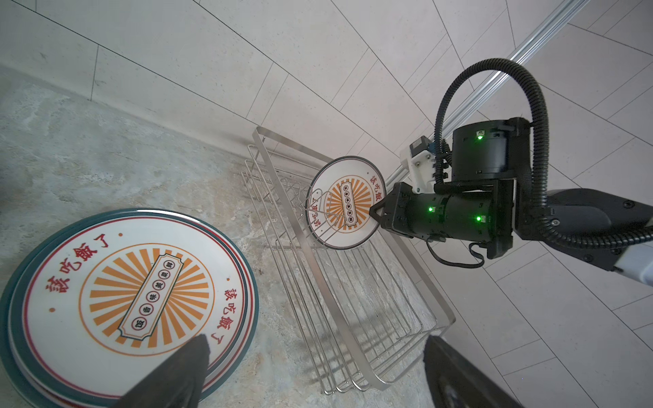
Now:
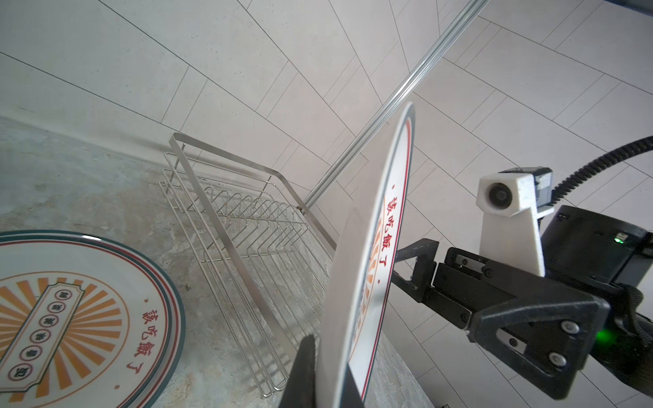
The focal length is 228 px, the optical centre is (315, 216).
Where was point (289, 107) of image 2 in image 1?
[364, 98]
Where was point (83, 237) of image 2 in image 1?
[185, 217]
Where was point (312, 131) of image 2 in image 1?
[386, 123]
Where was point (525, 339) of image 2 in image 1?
moved
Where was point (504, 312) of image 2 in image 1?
moved
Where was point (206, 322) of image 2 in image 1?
[275, 307]
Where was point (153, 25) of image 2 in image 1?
[246, 27]
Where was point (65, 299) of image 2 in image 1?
[170, 268]
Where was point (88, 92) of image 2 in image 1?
[193, 93]
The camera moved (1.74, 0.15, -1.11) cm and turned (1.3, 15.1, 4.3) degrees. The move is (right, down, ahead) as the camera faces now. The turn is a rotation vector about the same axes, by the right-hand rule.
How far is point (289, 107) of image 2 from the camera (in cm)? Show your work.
Same point in image 1: (364, 98)
Lens distortion: small, but non-square pixels can throw off triangulation
Depth by eye ≈ 59.6 cm
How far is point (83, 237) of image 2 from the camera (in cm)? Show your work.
Same point in image 1: (185, 217)
Lens distortion: small
With the camera's turn undone = (185, 217) rotated by (-1.3, -15.1, -4.3) degrees = (89, 238)
Disparity in x = 89 − 83 = 6 px, too small to triangulate
Depth by eye ≈ 25.2 cm
